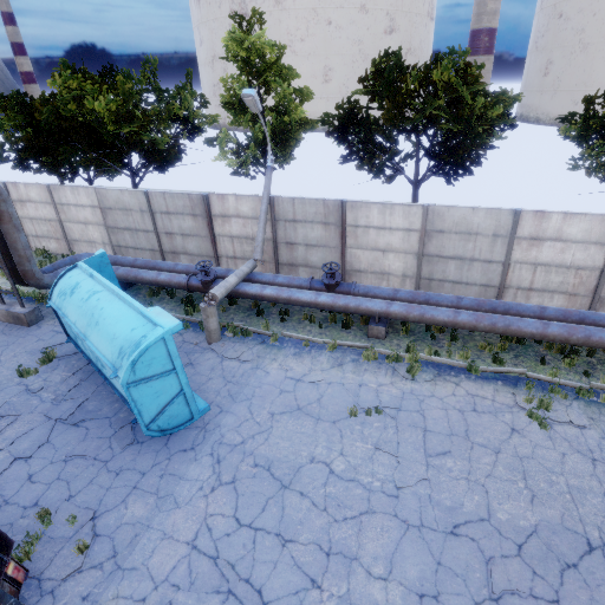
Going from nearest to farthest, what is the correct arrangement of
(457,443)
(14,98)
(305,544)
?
(305,544), (457,443), (14,98)

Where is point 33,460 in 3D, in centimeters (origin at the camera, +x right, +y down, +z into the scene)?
(-613, 358, 912)

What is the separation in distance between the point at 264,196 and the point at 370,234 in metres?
4.31

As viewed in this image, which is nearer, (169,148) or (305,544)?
(305,544)

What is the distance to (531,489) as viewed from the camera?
7.74 metres

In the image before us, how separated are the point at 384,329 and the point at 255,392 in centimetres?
455

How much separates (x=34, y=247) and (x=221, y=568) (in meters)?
20.4

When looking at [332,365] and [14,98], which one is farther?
[14,98]

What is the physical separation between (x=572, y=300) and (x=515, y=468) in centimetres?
744

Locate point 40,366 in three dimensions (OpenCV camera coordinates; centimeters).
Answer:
(-800, 194, 1206)

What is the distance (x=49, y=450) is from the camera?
367 inches

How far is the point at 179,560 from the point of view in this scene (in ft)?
23.1

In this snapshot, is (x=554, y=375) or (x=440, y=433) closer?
(x=440, y=433)

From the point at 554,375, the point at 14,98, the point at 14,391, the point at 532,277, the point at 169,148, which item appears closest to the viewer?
the point at 554,375

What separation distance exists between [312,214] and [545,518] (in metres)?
11.2

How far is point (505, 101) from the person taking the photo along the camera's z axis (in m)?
14.9

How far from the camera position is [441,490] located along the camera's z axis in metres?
7.84

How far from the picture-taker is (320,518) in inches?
296

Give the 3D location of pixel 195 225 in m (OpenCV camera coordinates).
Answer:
(-4.57, -3.38, 16.34)

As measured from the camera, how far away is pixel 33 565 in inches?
281

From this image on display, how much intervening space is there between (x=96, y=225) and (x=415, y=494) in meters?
17.9

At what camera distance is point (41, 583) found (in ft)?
22.6

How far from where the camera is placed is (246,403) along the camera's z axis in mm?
10282
